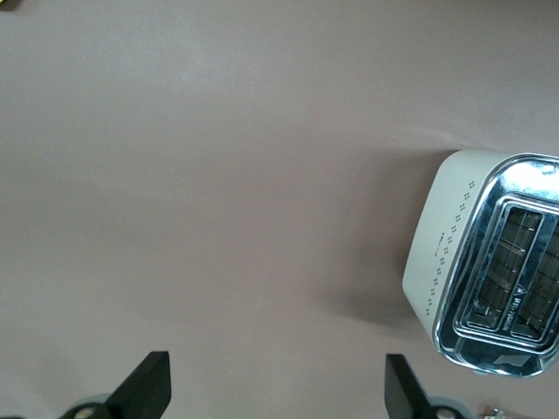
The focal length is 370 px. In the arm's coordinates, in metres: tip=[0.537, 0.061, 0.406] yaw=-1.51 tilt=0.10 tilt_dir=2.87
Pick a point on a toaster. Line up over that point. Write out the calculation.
Toaster: pixel (505, 259)
Spot straight below the gripper: (304, 211)
Offset right in the image ≈ 0.232 m
Offset up in the image ≈ -0.030 m
Image right, in the arm's axes = (cos(yaw), sin(yaw)) = (cos(-1.51), sin(-1.51)) = (0.061, -0.998)
Image up, in the arm's axes = (-sin(yaw), cos(yaw)) = (0.998, 0.061)
Move = offset right × image right + offset up × image up = 0.232 × (0.061, -0.998) + (-0.030) × (0.998, 0.061) = (-0.016, -0.233) m
New position = tip + move = (0.537, 0.061) + (-0.016, -0.233) = (0.521, -0.172) m
Length of the move = √((-0.016)² + (-0.233)²) = 0.234 m
Lined up already (within 0.02 m)? 0.234 ≥ 0.02, so no
